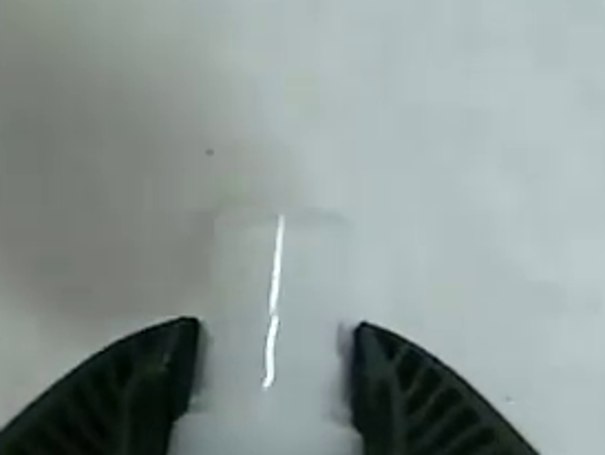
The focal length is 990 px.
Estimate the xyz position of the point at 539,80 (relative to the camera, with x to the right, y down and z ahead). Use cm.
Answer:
(2.8, -1.8, 11.9)

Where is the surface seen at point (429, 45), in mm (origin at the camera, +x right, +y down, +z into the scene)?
(15, -21, 117)

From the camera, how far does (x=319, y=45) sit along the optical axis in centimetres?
11.7

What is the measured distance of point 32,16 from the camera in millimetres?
116

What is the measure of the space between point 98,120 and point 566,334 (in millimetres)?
72

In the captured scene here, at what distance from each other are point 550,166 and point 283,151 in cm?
3.4

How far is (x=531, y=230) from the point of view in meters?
0.132

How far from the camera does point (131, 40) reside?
0.118 m

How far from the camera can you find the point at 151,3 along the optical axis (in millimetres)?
115

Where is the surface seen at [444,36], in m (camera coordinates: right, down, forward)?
(0.017, -0.022, 0.116)

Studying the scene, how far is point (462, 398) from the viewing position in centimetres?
11.6

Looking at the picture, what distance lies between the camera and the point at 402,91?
0.395 feet

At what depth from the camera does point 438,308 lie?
0.458 ft

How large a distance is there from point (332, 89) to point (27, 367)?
65 millimetres

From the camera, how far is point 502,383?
148 mm
